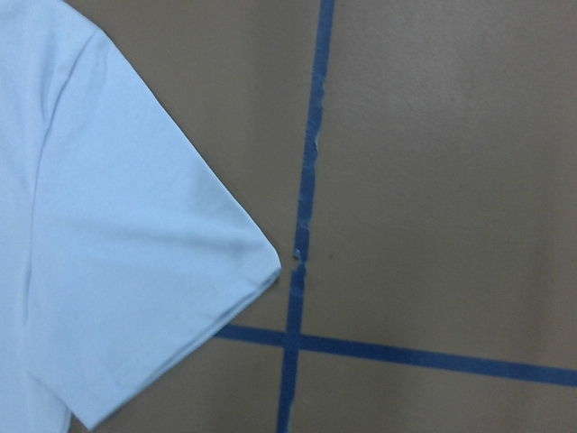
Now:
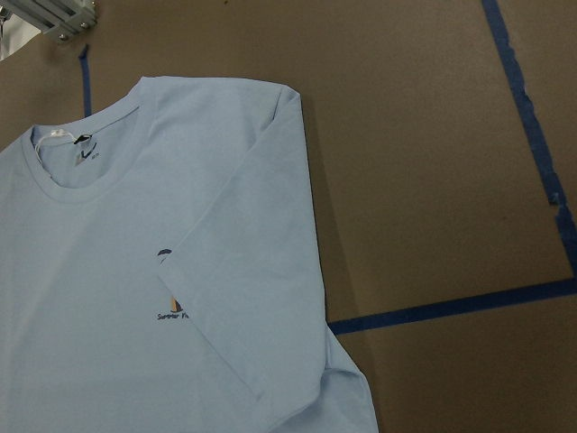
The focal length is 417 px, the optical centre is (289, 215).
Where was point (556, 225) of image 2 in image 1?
[290, 278]
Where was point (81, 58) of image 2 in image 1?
out of view
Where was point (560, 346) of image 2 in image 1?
[248, 389]
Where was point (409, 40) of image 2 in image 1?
[239, 35]
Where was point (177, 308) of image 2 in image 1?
out of view
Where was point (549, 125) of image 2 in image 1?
[323, 181]
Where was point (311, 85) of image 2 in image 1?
[128, 41]
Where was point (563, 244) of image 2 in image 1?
[287, 299]
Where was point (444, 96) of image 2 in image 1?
[246, 112]
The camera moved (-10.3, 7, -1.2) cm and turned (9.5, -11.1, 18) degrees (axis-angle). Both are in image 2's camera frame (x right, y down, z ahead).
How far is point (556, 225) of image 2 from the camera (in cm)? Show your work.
Match in image 1: (290, 278)
Lens distortion: small
With the camera's turn undone = (290, 278) rotated by (-9.5, 11.1, -18) degrees = (405, 336)
Parallax in x = 405 - 556 = -151 px
Pixels from centre = 405 - 289 = 116 px
Depth = (focal length * move right - pixels from centre * move ahead) / parallax = (417 * (-10.3) - 116 * (-1.2)) / (-151) = (-4295.1 - (-139.2)) / (-151) = -4155.9 / (-151) = 27.5 cm
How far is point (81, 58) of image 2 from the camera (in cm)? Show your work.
Match in image 1: out of view, so can't triangulate
Depth by eye ≈ 47.4 cm
